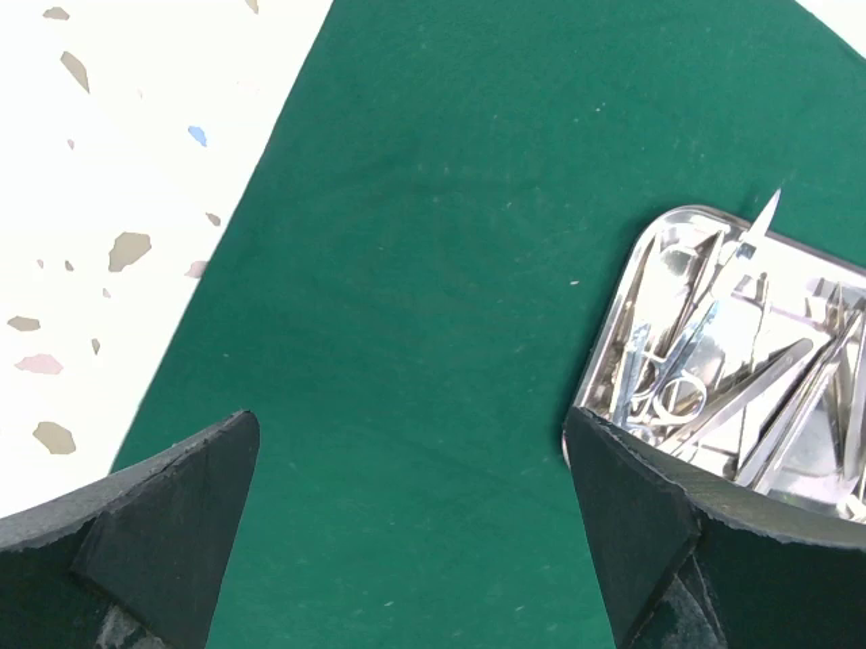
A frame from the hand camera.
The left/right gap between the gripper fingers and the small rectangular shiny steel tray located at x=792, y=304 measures 21.4 cm to the right.
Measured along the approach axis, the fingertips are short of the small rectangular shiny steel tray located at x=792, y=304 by 13.1 cm.
